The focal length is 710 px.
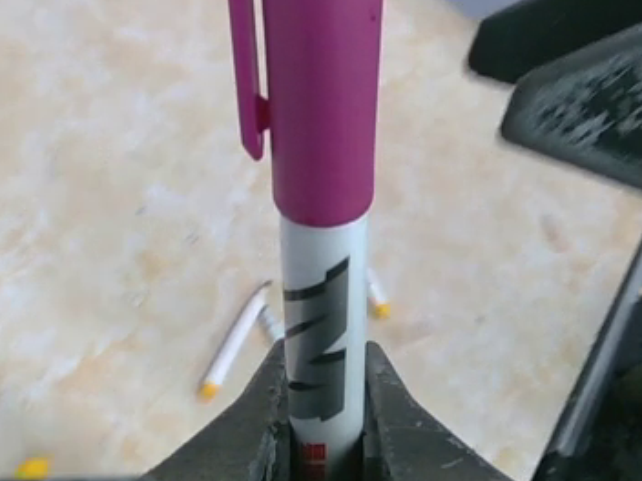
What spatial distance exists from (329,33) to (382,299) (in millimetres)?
422

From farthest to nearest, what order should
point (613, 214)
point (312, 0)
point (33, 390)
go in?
point (613, 214), point (33, 390), point (312, 0)

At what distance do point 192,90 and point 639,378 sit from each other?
37.9cm

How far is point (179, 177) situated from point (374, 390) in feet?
1.24

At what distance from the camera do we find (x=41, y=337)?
0.39 meters

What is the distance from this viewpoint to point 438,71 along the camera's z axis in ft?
2.09

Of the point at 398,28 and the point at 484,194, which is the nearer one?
the point at 484,194

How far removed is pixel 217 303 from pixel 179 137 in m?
0.12

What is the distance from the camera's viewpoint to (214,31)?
551 mm

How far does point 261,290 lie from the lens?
1.465ft

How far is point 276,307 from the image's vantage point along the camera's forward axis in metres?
0.45

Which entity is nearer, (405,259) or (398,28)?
(405,259)

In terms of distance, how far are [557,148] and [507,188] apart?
48.4 cm

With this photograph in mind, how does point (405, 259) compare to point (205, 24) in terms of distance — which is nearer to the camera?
point (405, 259)

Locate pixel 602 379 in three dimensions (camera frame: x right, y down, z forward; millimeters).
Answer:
(209, 103, 521)

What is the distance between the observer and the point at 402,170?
558mm

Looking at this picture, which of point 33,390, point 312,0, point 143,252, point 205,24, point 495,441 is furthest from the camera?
point 205,24

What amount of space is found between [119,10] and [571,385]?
16.89 inches

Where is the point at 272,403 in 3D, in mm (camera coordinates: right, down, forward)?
(-7, 25, 108)

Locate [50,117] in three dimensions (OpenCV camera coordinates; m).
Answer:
(-0.172, -0.078, 0.456)

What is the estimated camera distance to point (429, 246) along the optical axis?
0.53 meters

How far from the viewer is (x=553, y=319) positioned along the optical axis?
0.54 m

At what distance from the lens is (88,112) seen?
18.48 inches
